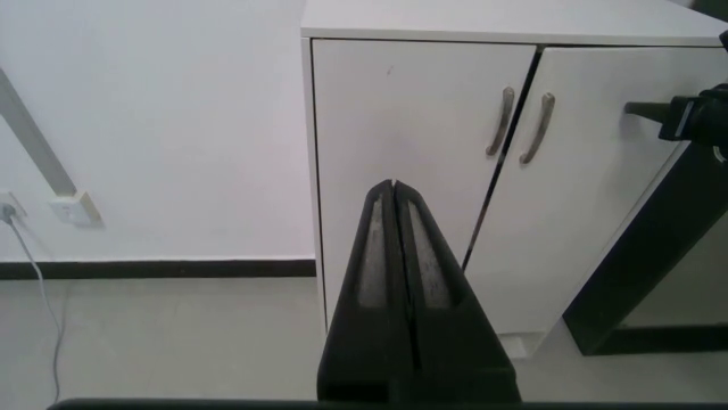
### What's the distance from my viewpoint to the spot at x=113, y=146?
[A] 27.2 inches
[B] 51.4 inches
[A]

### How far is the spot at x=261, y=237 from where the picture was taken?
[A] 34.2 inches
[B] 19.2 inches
[A]

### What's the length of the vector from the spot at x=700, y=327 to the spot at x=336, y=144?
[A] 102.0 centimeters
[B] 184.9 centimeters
[A]

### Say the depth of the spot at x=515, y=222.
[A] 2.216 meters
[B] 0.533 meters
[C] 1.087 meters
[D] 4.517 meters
[B]

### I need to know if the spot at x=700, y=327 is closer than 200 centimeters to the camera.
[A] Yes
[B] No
[A]

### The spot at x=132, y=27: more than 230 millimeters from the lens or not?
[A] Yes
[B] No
[A]

